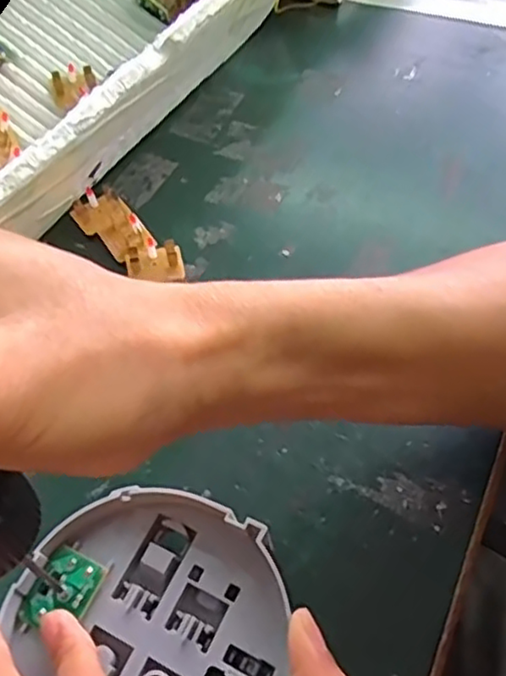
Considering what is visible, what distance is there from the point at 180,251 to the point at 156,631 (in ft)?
0.65

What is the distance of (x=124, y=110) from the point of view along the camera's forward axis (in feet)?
1.18

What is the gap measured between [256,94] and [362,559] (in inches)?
12.22

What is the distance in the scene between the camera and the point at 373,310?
19.6 centimetres

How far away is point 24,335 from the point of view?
0.13 metres

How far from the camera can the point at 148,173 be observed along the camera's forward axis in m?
0.41

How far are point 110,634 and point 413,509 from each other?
0.422ft

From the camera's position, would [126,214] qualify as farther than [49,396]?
Yes

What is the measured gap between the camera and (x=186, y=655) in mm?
237

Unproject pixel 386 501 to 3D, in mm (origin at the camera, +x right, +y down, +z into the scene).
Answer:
(56, 68, 279)

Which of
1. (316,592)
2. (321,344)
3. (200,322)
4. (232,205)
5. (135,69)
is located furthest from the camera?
(232,205)

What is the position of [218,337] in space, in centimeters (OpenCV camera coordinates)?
(-0.9, 0.0, 16.4)

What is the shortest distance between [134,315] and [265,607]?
0.473 feet

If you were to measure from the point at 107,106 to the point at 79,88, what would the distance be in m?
0.08

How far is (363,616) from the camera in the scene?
255 mm

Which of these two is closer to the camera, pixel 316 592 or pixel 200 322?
pixel 200 322

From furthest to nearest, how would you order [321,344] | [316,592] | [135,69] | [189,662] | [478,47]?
[478,47] → [135,69] → [316,592] → [189,662] → [321,344]

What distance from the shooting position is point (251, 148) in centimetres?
41.5

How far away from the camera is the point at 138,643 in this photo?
0.789ft

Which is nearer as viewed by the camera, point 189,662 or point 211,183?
point 189,662

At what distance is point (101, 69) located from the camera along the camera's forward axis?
422 millimetres

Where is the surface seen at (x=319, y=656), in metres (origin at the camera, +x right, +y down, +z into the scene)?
(0.022, 0.104, 0.218)

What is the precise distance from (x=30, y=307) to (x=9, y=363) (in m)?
0.01
